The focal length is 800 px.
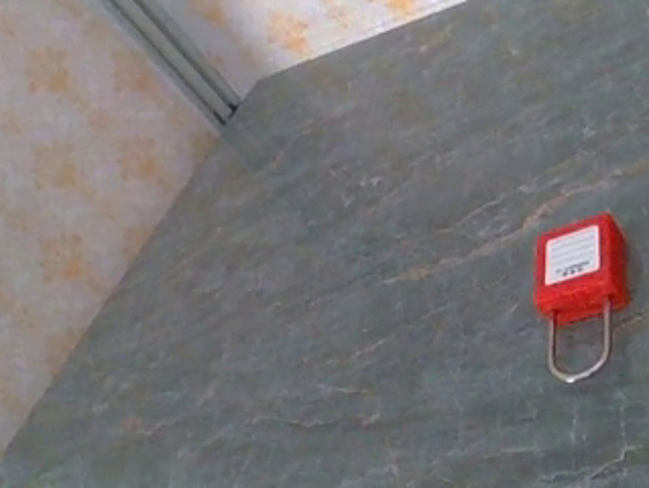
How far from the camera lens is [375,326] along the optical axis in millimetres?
463

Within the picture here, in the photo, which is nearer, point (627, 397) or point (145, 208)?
point (627, 397)

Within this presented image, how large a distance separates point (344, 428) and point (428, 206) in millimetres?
165

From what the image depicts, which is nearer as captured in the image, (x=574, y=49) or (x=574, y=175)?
(x=574, y=175)

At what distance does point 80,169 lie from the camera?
82.8 centimetres

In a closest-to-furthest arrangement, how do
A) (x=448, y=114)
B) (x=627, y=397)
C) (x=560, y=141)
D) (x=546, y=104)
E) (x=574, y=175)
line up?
1. (x=627, y=397)
2. (x=574, y=175)
3. (x=560, y=141)
4. (x=546, y=104)
5. (x=448, y=114)

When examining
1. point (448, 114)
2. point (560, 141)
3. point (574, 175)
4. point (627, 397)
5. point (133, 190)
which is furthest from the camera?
point (133, 190)

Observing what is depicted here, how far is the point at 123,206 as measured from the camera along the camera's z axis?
0.855 meters

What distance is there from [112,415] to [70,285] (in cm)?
25.0

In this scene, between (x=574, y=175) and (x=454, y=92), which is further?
(x=454, y=92)

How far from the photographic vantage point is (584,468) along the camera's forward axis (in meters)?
0.310

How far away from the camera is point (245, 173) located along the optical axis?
0.743m

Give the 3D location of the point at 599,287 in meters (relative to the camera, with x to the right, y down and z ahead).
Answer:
(0.122, 0.020, 0.348)

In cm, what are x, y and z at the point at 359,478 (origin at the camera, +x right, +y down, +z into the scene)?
(1.7, 11.6, 38.5)

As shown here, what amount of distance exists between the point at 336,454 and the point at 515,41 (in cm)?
34.3

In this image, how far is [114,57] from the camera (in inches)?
34.22

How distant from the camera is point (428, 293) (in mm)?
452

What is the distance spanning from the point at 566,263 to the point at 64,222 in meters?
0.578

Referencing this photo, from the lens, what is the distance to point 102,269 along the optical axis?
829 mm

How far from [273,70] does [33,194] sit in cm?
28.1

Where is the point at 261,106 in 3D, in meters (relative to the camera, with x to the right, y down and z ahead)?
(-0.064, -0.139, 0.835)

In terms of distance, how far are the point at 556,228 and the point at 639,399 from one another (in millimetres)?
127

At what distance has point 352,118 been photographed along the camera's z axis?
675 mm
